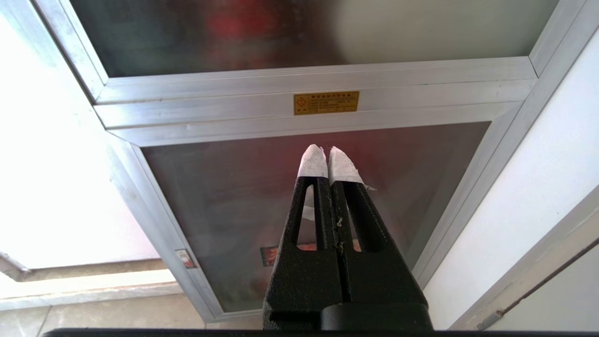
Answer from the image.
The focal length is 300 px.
The distance between the lens and the point at column 401, row 218 is 28.5 inches.
The distance between the lens and the point at column 81, row 124 is 16.9 inches.
The distance between the lens and the point at column 123, row 93 is 16.1 inches.
The distance between the lens and the point at column 266, row 272 is 30.6 inches.
The distance between the lens and the point at column 95, row 107 is 16.4 inches.
In the real scene, the point at column 81, row 124 and the point at column 95, row 107 are separated by 1.5 inches, point to point.
